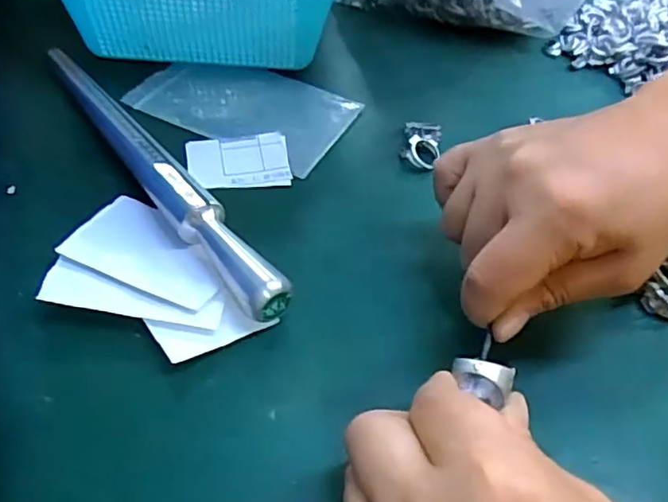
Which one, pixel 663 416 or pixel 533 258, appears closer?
pixel 533 258

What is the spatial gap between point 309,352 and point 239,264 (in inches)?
1.90

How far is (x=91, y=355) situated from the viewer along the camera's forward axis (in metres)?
0.246

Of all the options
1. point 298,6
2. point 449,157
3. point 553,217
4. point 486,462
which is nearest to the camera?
point 486,462

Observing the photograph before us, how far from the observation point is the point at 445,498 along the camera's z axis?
16.6 centimetres

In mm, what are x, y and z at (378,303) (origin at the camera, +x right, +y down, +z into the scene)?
(21, 24, 281)

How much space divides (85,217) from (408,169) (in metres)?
0.175

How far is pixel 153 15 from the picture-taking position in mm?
353

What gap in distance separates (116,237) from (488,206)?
0.170 meters

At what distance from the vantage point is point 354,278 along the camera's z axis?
28.8cm

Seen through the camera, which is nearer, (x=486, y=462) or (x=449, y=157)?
(x=486, y=462)

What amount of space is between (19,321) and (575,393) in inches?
9.31

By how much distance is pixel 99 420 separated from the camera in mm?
229

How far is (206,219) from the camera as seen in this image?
28.2 cm

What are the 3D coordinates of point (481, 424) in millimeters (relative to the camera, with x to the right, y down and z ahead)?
(43, 51, 178)

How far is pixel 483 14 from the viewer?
0.421 metres

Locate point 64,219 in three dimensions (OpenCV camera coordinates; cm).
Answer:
(-13.3, -1.5, 30.0)

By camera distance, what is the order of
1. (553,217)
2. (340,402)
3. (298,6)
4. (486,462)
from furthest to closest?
(298,6), (340,402), (553,217), (486,462)

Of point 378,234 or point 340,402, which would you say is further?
point 378,234

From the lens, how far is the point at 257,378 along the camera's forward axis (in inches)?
9.80

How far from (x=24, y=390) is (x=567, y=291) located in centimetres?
21.4

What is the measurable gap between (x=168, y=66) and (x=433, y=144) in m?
0.176

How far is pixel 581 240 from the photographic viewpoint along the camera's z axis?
221 mm
